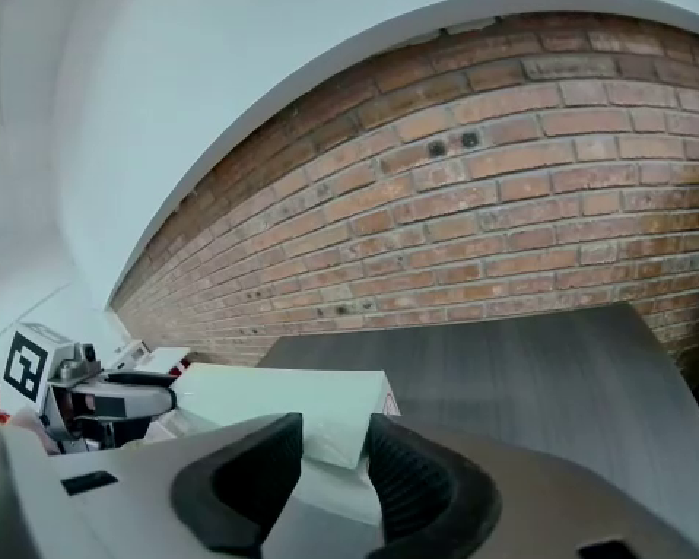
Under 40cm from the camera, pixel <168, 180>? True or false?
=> false
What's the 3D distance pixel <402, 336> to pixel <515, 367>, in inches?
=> ~12in
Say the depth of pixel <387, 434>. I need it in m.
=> It's 0.08m away.
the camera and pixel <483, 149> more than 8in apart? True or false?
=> true
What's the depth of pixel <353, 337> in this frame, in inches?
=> Approximately 28in.
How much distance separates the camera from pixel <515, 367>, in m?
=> 0.39m from the camera.
